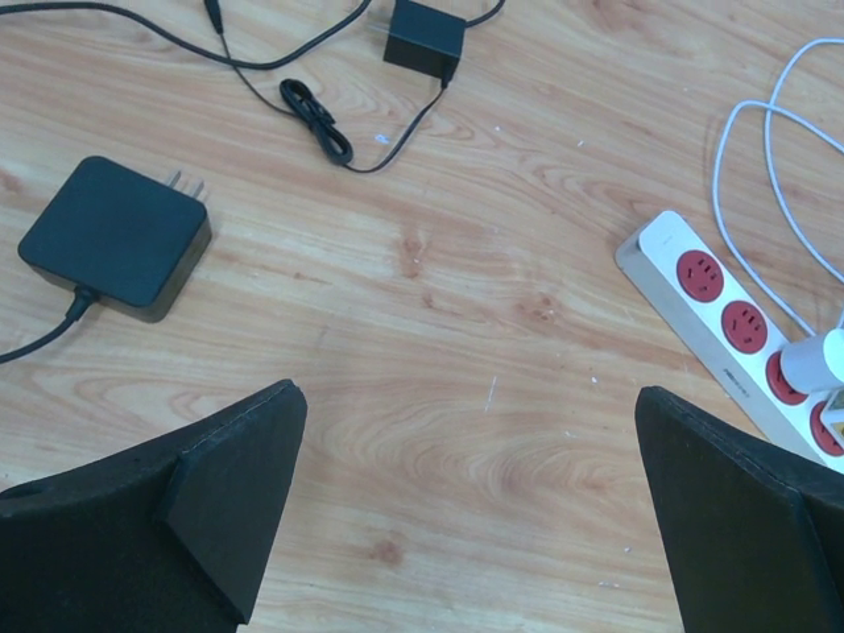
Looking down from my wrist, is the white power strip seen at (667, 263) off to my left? No.
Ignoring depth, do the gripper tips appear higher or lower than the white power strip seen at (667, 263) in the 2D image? Lower.
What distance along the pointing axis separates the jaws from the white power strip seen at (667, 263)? Around 0.188 m.
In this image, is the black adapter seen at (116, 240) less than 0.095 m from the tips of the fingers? No.
